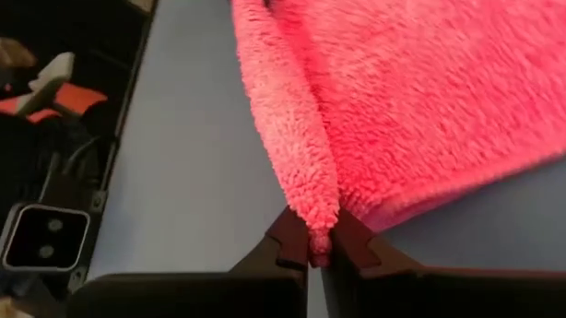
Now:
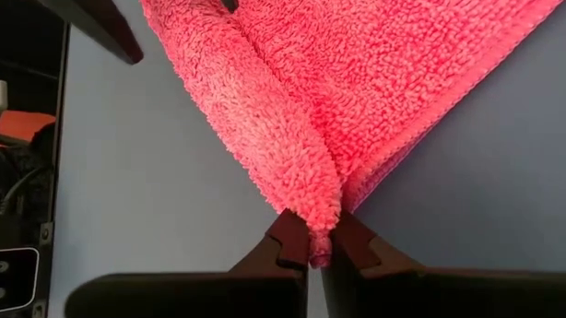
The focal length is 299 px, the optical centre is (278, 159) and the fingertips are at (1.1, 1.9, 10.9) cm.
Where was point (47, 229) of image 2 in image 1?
[99, 198]
